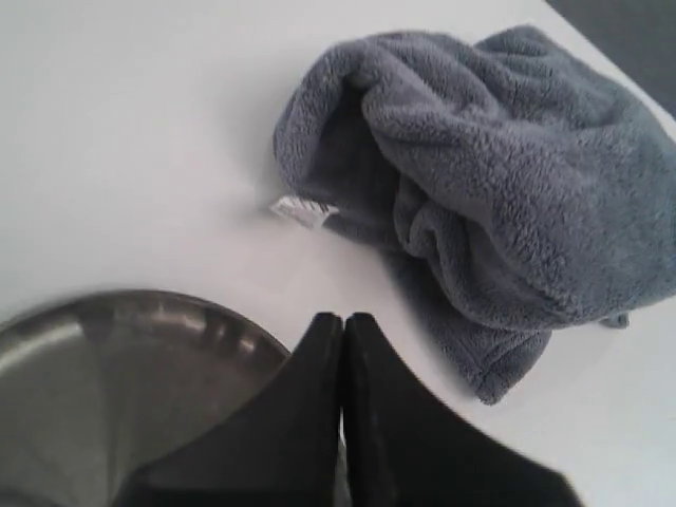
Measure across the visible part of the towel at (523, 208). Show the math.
True size ≈ 24.1 cm
Endpoints: (366, 37), (626, 321)
Apparent size = √((626 − 366)² + (321 − 37)²) = 385 px
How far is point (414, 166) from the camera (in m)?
0.27
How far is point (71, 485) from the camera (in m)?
0.28
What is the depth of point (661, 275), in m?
0.26
